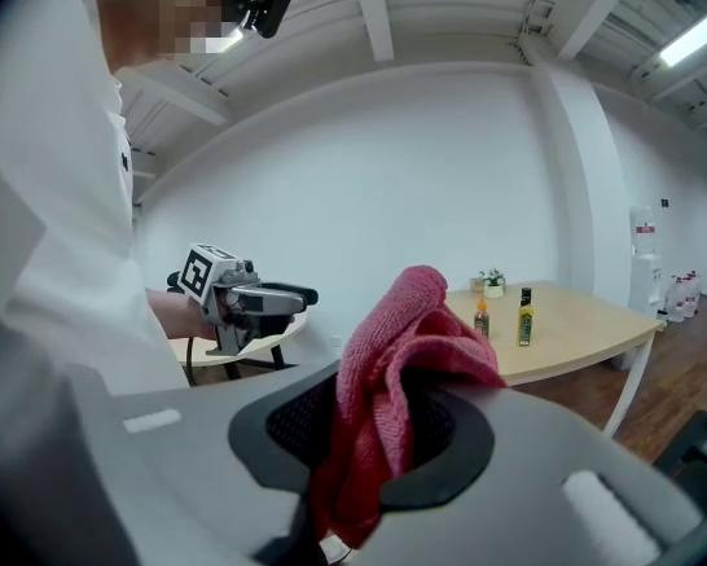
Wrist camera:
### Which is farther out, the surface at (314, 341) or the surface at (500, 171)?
the surface at (314, 341)

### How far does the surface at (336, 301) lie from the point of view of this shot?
1.65 m

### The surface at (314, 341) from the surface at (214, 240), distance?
1.58 m

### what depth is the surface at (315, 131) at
1.41 m

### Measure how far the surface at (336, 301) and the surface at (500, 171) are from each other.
1.67 m

